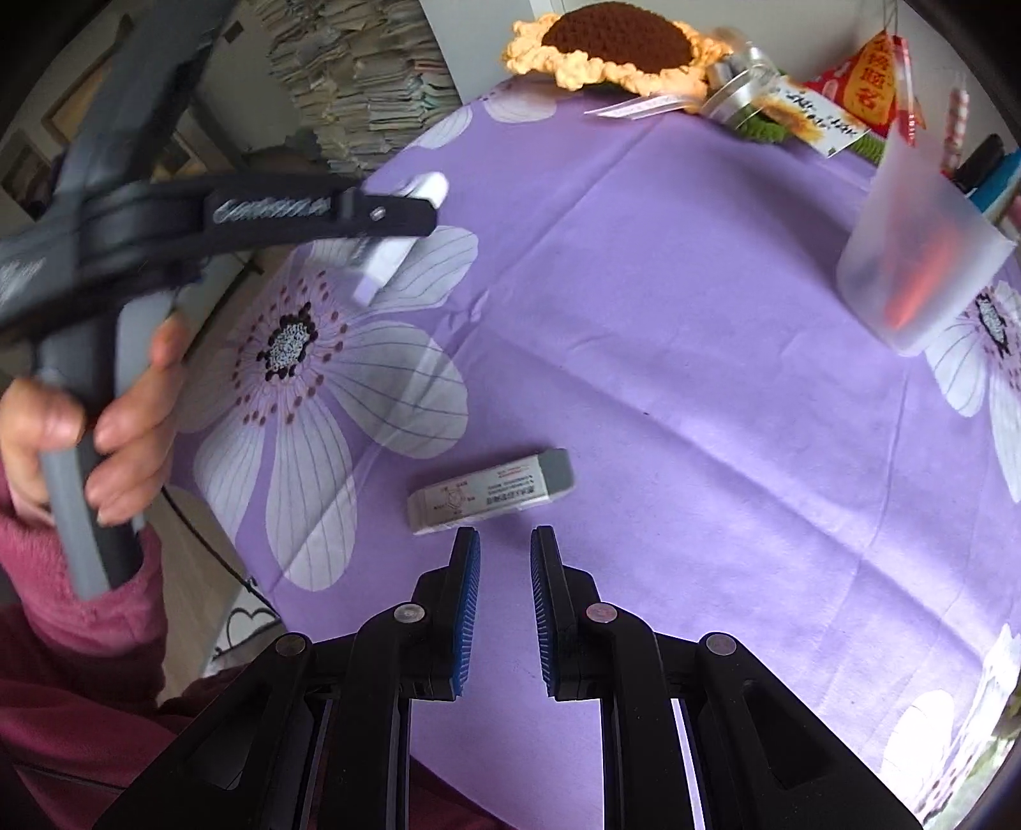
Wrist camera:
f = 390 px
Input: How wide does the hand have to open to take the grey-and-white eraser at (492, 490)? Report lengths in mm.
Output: 17 millimetres.
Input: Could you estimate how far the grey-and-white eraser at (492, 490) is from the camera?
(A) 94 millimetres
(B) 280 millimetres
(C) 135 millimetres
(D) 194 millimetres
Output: C
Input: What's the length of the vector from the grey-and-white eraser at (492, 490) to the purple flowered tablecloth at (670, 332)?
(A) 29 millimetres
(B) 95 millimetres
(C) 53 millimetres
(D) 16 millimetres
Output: B
